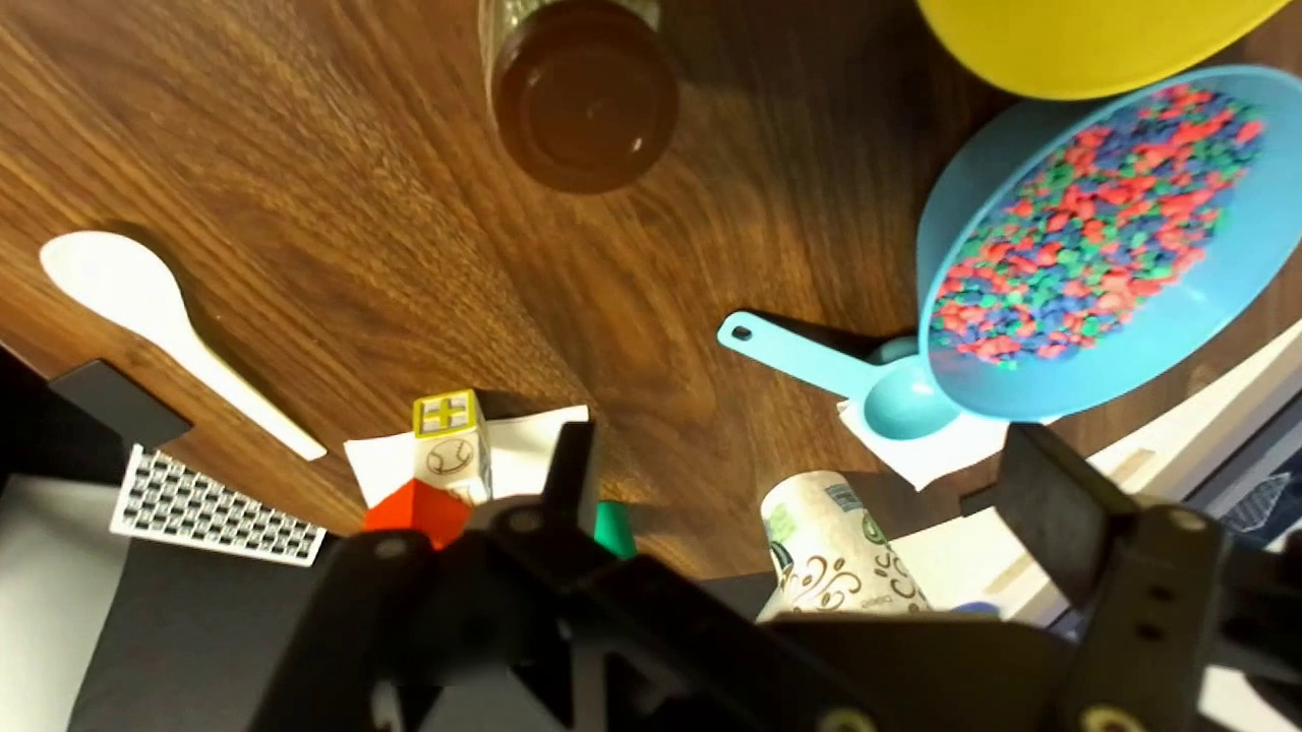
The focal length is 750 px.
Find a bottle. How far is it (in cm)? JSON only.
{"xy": [581, 84], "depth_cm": 16.8}
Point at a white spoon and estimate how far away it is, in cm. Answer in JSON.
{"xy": [102, 265], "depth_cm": 27.8}
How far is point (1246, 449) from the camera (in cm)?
61.8
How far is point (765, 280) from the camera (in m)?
0.365
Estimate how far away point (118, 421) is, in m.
0.334
